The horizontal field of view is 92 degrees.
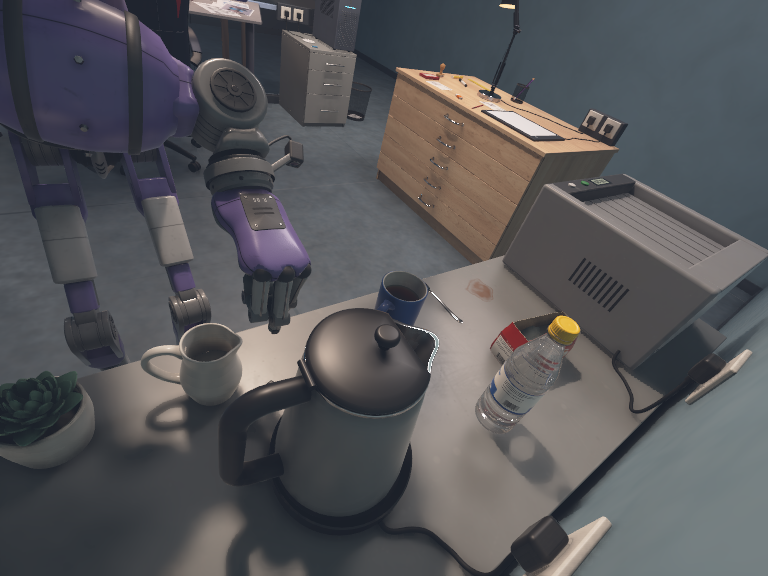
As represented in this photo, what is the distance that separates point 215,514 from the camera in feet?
1.326

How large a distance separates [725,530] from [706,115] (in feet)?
12.200

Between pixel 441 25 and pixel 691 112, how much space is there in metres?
3.001

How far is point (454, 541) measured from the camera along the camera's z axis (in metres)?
0.438

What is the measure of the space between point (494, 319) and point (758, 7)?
3.401 m

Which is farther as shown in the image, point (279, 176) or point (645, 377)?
point (279, 176)

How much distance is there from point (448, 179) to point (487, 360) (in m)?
1.713

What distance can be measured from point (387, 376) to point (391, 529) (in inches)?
9.04

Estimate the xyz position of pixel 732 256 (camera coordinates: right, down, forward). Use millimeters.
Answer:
(678, -61, 718)

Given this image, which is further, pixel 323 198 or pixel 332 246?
pixel 323 198

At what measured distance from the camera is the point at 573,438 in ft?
1.918

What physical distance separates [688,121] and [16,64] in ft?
12.650

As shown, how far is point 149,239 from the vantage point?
1.752 meters

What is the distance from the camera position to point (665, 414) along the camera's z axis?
661 mm

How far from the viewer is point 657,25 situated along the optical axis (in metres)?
2.873

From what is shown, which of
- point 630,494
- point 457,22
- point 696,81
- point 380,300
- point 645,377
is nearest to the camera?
point 630,494

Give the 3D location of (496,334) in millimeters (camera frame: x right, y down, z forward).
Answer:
(220, 91, 723)

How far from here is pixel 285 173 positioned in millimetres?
2533

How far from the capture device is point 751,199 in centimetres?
267.3

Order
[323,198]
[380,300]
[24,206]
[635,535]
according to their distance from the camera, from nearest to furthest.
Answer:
[635,535]
[380,300]
[24,206]
[323,198]

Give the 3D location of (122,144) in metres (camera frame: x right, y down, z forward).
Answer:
(-0.221, -0.121, 0.311)

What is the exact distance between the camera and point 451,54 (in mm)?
4485

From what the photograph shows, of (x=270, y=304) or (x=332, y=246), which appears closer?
(x=270, y=304)
